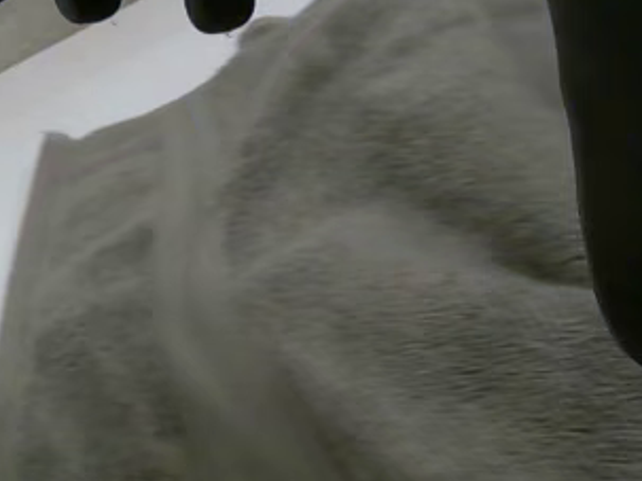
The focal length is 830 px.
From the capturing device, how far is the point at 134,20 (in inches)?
26.96

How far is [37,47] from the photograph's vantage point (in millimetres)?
704

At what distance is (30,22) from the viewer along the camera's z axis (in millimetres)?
696

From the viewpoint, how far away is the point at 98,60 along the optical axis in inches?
24.73
